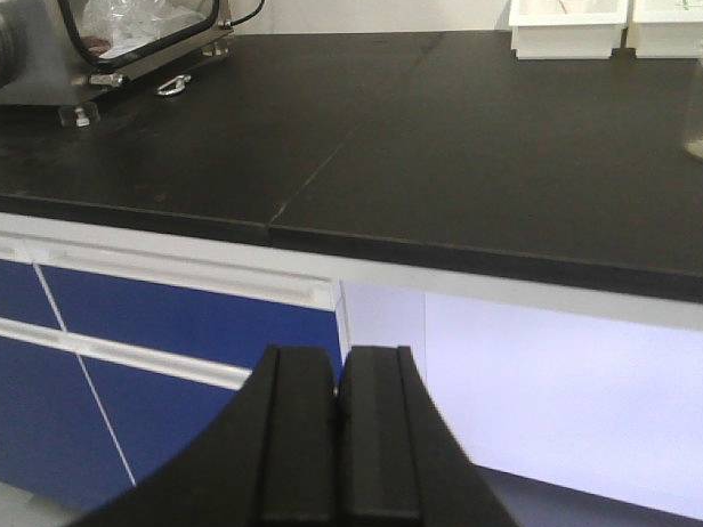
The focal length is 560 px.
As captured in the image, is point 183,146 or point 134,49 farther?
point 134,49

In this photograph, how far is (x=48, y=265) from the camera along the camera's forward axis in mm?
693

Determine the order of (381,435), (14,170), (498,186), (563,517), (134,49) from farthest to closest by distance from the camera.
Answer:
(563,517)
(134,49)
(14,170)
(498,186)
(381,435)

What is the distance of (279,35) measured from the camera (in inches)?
47.87

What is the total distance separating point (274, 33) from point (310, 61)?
0.791 ft

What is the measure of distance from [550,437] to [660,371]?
0.819ft

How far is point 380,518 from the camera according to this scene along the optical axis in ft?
0.240

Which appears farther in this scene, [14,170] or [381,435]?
[14,170]

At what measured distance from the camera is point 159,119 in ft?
2.582

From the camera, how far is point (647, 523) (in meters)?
1.026

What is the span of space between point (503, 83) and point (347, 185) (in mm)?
345

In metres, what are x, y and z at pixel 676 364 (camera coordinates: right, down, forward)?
(0.470, 0.146, 0.838)

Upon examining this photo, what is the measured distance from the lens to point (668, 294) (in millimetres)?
401

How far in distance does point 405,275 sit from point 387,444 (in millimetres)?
392

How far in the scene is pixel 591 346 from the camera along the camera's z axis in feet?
2.870

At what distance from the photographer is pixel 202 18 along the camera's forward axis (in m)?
1.059

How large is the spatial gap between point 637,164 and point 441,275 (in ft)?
0.734

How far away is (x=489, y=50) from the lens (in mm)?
928

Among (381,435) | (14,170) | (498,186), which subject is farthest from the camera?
(14,170)

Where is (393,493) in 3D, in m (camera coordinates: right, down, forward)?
(0.006, 0.031, 0.077)

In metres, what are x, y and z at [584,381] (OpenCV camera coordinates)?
(0.368, 0.186, 0.909)

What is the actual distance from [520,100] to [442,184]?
247mm
